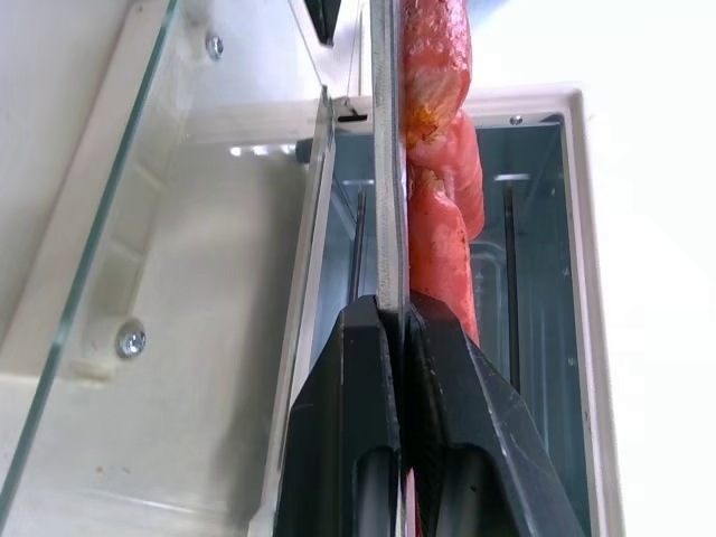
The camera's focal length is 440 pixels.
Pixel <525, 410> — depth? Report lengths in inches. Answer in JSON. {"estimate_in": 2.6}
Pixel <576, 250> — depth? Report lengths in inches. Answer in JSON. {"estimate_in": 8.8}
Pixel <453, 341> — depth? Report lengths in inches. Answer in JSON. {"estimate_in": 2.7}
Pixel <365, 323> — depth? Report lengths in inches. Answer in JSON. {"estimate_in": 2.9}
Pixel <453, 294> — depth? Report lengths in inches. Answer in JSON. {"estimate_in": 3.8}
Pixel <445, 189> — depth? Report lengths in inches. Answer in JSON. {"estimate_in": 4.2}
